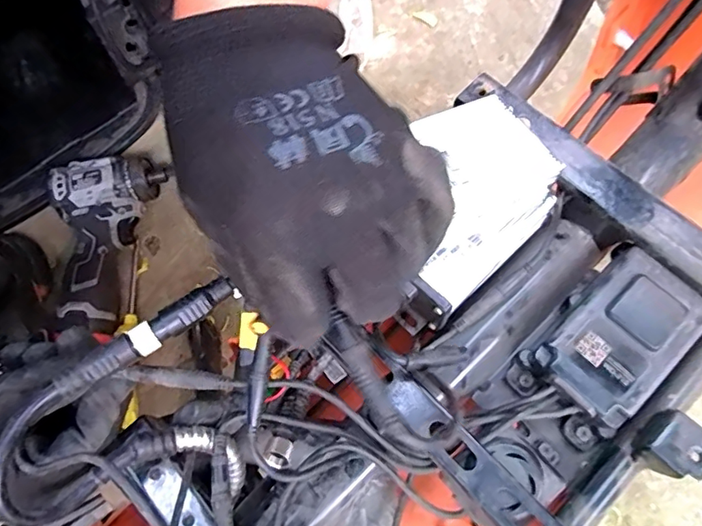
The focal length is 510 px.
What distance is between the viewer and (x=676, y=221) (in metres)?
0.30

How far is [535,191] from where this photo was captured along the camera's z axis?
0.969ft

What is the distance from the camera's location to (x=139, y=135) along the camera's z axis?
59.1cm

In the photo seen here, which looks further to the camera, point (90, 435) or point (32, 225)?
point (32, 225)

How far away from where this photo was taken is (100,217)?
0.53 metres

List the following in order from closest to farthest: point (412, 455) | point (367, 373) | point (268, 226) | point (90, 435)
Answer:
point (268, 226) → point (367, 373) → point (90, 435) → point (412, 455)

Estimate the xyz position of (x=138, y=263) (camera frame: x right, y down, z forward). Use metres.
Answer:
(-0.231, 0.001, 0.553)

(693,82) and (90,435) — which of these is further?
(693,82)

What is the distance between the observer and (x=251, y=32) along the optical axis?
169mm

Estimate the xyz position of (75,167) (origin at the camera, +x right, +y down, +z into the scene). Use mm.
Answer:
(-288, -100, 530)

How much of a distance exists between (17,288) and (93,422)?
0.29m

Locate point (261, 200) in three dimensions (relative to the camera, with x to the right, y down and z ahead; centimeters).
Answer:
(-2.9, -2.0, 16.4)

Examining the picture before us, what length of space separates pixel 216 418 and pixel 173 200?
374 mm

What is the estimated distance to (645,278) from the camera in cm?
29.6

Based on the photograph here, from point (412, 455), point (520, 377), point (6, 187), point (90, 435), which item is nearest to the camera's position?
point (90, 435)

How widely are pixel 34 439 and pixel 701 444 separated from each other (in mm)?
328

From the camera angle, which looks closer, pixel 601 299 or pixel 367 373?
pixel 367 373

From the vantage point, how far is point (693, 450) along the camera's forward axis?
0.26 meters

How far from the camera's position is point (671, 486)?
501 mm

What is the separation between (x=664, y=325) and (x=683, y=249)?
0.150 ft

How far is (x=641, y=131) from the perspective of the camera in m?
0.33

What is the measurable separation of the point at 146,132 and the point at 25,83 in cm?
15.0

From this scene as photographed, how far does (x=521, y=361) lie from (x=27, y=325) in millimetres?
420
